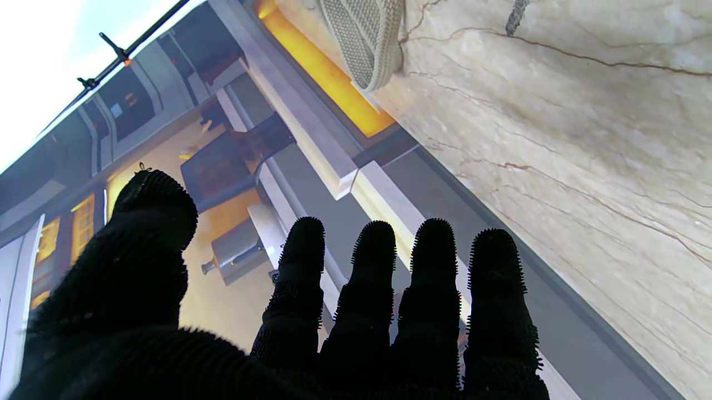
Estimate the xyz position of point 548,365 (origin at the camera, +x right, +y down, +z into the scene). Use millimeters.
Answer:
(232, 179, 349)

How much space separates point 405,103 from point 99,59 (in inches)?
38.43

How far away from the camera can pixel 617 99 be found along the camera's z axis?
0.167 metres

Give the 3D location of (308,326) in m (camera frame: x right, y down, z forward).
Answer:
(-0.015, 0.043, 0.114)

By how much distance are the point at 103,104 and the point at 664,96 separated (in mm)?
1206

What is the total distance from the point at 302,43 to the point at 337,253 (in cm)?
56.9

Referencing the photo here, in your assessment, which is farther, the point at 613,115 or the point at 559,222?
the point at 559,222

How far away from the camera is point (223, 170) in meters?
0.642

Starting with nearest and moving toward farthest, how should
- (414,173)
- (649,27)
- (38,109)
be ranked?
(649,27)
(414,173)
(38,109)

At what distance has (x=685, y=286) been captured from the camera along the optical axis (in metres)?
0.213

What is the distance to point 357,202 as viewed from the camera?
52.4cm

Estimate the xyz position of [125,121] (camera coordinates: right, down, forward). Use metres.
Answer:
(-0.625, -0.250, 0.850)

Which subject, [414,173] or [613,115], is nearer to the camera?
[613,115]

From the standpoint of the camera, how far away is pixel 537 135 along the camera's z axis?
250mm

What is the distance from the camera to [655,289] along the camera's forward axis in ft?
0.805

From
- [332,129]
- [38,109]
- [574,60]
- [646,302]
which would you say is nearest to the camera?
[574,60]

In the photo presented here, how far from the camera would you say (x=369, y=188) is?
53.3cm

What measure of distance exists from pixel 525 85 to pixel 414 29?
0.140 m

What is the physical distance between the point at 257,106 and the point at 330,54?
0.675 feet

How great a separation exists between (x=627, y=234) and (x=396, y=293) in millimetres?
270

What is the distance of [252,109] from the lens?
27.89 inches

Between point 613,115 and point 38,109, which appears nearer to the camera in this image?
point 613,115

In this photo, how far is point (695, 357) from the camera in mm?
254
